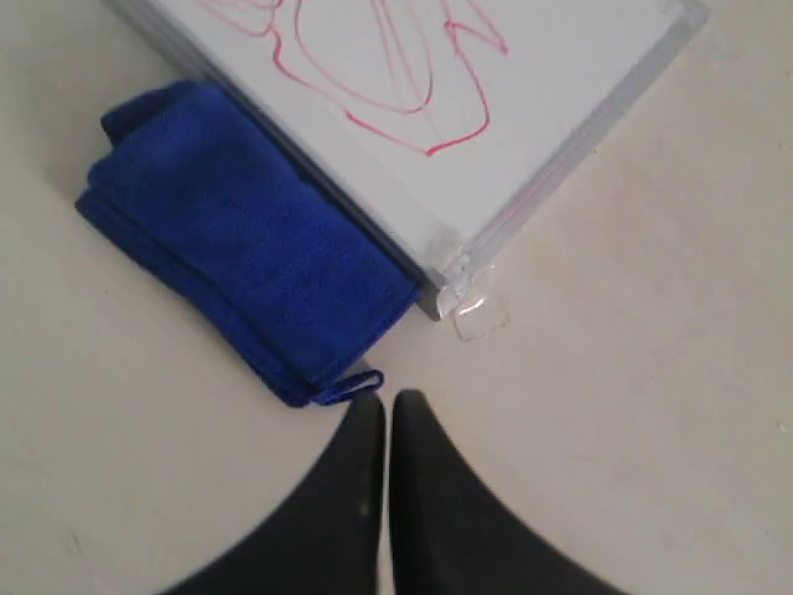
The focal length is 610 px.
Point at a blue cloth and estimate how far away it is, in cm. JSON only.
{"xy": [196, 195], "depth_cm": 27.4}
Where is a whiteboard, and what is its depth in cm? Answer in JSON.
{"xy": [430, 105], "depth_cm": 35.0}
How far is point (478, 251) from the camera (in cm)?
33.2
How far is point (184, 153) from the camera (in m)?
0.276
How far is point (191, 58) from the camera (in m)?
0.305
